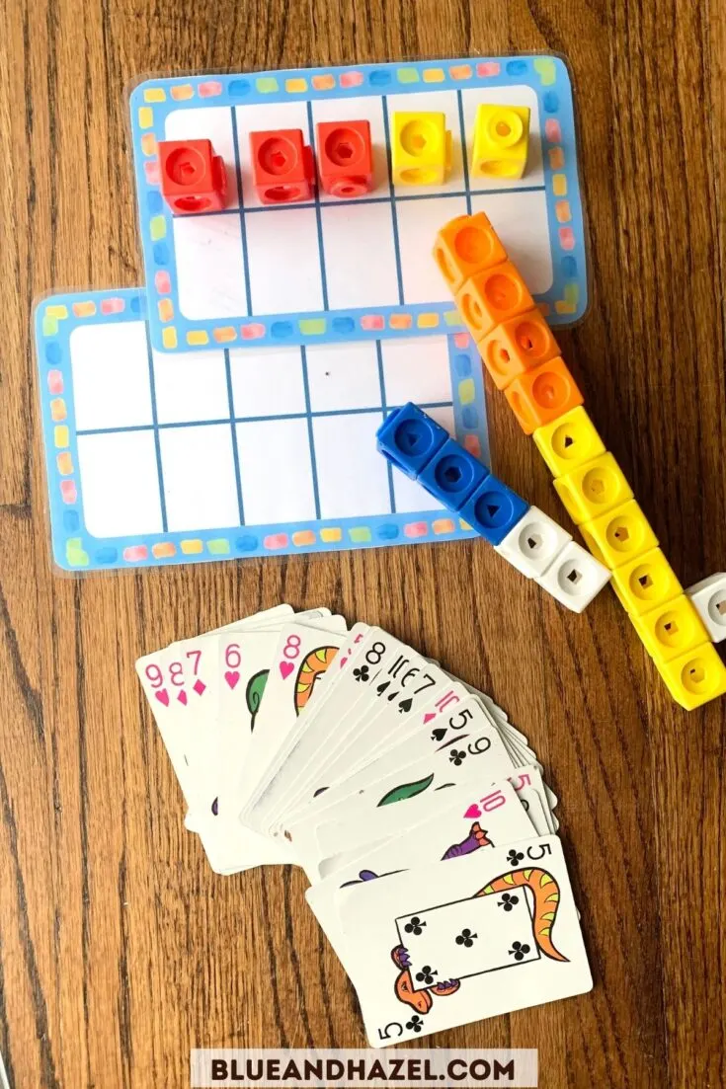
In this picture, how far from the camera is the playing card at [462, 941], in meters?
0.555 m.
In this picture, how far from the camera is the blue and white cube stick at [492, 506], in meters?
0.548 m.
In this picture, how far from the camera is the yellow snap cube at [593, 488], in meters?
0.549 m.
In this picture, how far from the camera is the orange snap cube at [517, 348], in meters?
0.538 m.
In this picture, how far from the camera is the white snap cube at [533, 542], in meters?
0.550 m.
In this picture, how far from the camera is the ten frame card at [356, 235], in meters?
0.563 m.
